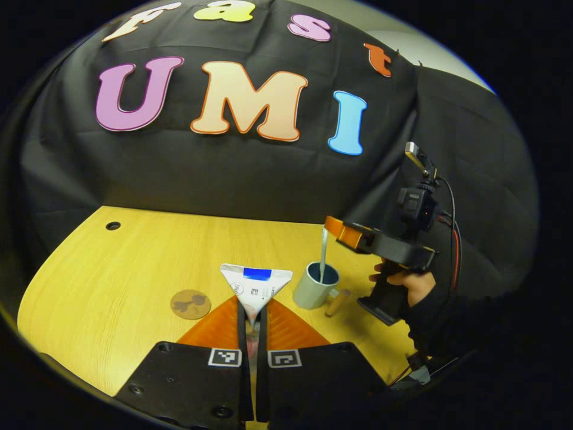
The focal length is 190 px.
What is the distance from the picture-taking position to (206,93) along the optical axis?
423 millimetres

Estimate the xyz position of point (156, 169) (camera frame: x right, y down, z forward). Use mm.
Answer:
(-424, -176, 509)

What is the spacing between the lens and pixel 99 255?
316 mm

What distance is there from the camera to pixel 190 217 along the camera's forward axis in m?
0.630

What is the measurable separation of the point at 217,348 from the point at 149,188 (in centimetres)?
67.5

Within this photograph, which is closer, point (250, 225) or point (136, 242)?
point (136, 242)

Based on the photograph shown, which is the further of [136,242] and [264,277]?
[136,242]

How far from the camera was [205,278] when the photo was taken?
1.333 feet

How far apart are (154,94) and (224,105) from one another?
233mm

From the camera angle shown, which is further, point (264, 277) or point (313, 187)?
point (313, 187)

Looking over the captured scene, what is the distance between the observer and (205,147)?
0.525 m

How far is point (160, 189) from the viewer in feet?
1.812

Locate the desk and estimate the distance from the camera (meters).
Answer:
[124,280], 0.299 meters

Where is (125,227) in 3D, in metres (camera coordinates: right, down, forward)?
(-0.524, 0.044, 0.461)

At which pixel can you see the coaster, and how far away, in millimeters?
[190,304], 321 millimeters

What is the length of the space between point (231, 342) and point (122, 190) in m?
0.728

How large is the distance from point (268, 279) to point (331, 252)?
0.558 meters

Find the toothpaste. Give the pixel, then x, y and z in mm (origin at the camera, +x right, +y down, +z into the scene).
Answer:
(255, 286), at (-20, 57, 123)

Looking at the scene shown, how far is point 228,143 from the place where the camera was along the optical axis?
21.16 inches

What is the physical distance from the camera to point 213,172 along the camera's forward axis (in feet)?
1.900
